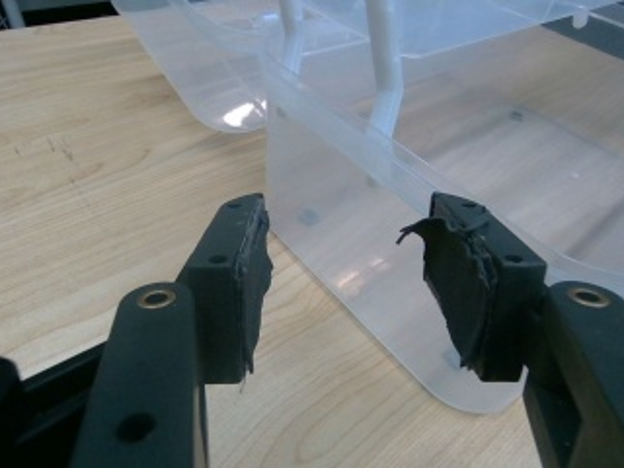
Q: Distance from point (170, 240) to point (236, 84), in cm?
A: 12.0 centimetres.
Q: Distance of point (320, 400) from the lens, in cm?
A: 18.9 centimetres.
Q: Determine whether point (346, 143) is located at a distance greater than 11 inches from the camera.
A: No.
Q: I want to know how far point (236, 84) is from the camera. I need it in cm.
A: 29.0 centimetres.
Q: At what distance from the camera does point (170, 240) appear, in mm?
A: 243 millimetres.
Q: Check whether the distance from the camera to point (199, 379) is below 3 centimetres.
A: No.
